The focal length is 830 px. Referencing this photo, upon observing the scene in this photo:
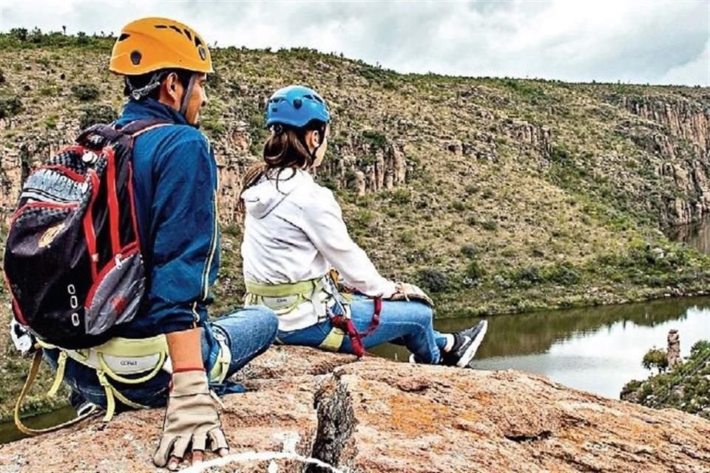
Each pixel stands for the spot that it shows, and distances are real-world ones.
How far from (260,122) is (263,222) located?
47788 millimetres

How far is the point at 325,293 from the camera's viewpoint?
4434mm

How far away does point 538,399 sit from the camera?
3658 mm

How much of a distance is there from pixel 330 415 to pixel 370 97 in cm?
6296

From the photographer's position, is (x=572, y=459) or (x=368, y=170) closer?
(x=572, y=459)

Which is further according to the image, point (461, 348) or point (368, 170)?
point (368, 170)

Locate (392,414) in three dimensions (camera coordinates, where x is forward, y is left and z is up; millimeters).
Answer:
(3248, -147, -701)

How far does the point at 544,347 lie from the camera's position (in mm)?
38031

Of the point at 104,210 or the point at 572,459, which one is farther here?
the point at 572,459

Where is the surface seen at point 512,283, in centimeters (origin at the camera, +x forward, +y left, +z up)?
(5041, -962, -286)

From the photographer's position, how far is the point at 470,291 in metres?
48.5

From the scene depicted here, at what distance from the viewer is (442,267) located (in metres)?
49.7

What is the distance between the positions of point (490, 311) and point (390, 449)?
4444cm

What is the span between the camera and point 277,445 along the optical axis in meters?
2.95

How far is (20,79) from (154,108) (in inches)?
1728

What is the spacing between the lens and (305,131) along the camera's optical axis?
4.37 meters

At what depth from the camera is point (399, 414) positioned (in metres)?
3.26

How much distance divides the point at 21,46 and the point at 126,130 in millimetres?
51494

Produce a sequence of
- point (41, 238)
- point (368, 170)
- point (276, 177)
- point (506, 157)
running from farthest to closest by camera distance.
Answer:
point (506, 157)
point (368, 170)
point (276, 177)
point (41, 238)

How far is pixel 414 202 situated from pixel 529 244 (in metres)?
8.24

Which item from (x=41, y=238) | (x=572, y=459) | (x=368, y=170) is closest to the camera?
(x=41, y=238)

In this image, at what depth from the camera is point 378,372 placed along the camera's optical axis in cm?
378

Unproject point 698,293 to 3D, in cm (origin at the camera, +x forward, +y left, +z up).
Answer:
(5394, -2240, -369)
